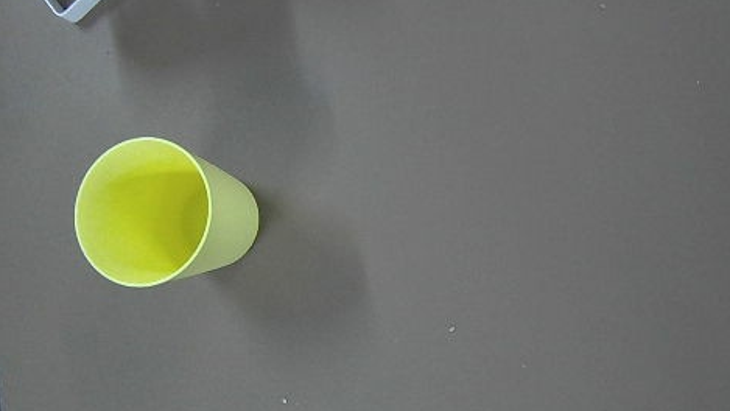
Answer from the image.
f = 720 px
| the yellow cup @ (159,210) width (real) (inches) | 3.7 |
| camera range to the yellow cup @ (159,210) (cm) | 42.5 |
